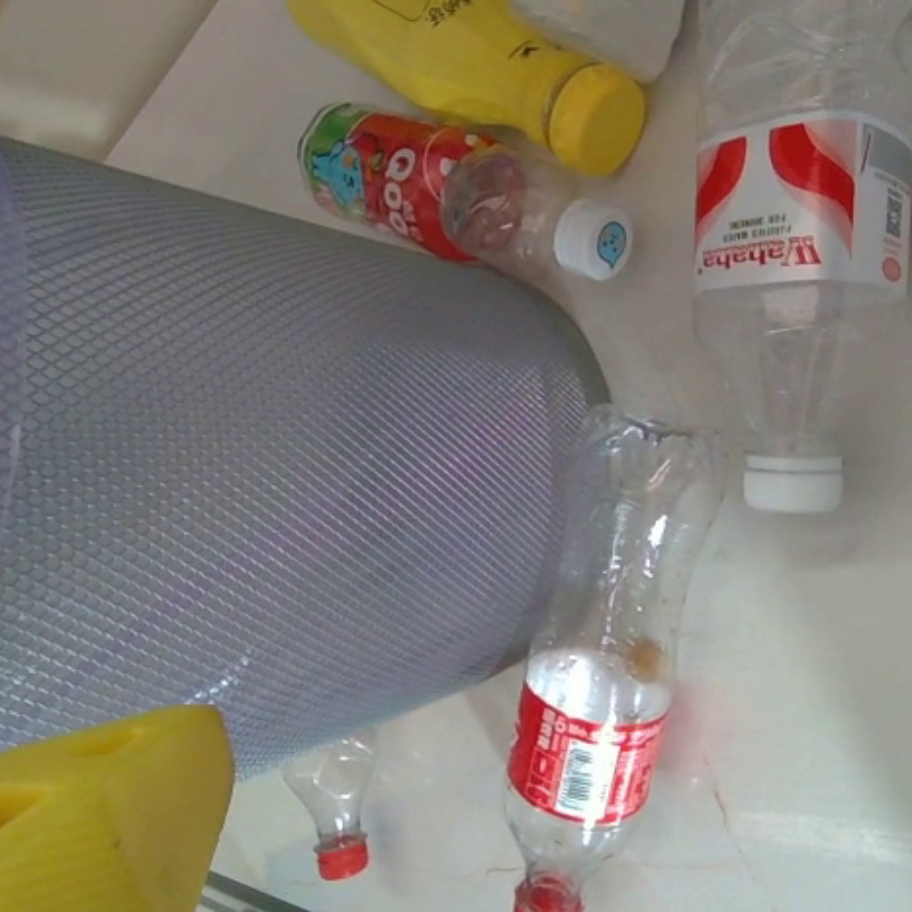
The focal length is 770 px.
**Question:** Is the yellow bottle at (494,59) less than 5 inches from where the fingers end?
**Answer:** No.

**Question:** Report fingertip-to-white-capped bottle at (805,218) range. (in inches) Reply in plain English.
**Answer:** My estimate: 7.2 inches.

